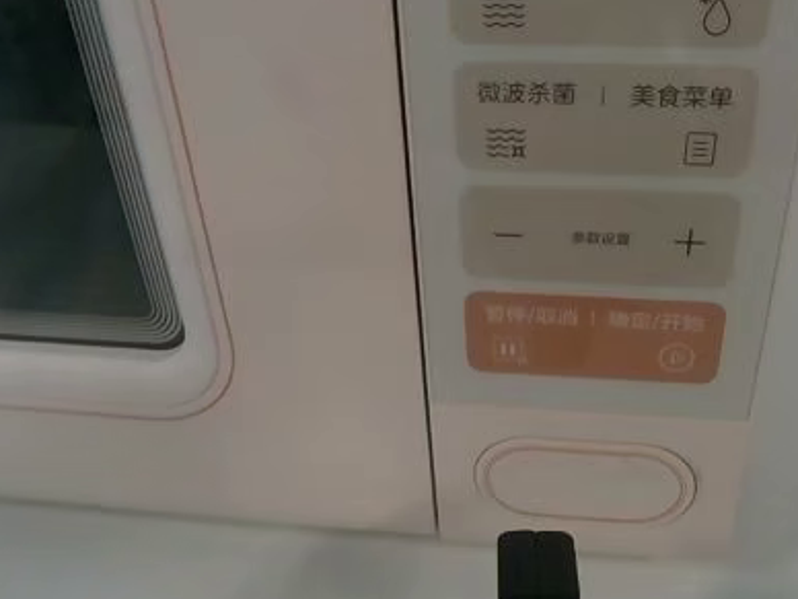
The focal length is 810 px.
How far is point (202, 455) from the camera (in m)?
0.225
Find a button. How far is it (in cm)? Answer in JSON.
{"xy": [529, 235], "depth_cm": 17.4}
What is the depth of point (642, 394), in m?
0.192
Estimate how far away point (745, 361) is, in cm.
18.5
